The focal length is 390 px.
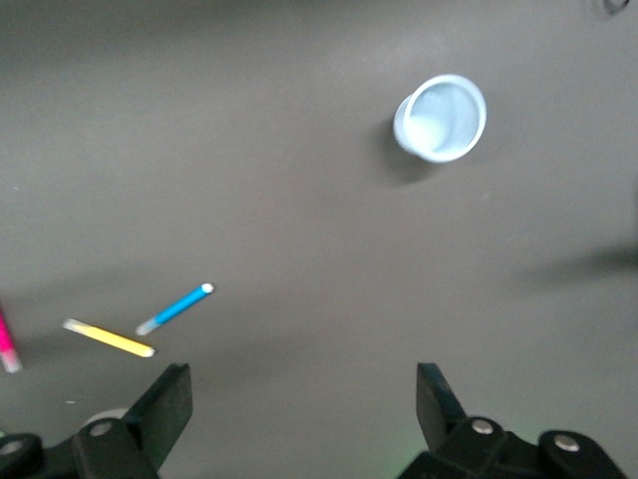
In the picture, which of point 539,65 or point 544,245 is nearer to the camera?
point 539,65

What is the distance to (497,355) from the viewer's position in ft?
1.965

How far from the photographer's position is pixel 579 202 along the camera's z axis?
21.51 inches

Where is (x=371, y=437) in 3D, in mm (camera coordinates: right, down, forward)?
(81, 323, 631)

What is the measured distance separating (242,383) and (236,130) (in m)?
0.385

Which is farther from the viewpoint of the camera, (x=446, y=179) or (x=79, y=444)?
(x=446, y=179)

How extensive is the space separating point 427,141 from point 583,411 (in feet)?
1.671

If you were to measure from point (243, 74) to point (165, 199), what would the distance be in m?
0.203

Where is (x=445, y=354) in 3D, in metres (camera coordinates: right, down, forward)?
(0.192, 0.177, 0.598)

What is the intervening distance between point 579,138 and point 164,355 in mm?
684

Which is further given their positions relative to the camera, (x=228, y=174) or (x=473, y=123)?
(x=228, y=174)

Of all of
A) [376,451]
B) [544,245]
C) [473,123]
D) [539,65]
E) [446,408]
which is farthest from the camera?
[376,451]

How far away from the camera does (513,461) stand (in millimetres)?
97

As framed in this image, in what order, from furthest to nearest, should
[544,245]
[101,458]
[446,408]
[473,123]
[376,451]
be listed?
1. [376,451]
2. [544,245]
3. [473,123]
4. [446,408]
5. [101,458]

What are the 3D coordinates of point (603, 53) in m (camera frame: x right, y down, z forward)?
(0.371, -0.247, 0.503)

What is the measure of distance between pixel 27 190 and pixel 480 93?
25.36 inches

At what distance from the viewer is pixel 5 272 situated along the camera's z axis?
56.8 cm

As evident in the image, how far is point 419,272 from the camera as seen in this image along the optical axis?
0.569m

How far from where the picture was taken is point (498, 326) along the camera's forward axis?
58.8cm

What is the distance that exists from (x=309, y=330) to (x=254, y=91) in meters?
0.352

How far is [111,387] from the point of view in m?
0.610

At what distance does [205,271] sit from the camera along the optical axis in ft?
1.864

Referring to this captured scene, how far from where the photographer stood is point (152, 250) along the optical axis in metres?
0.561
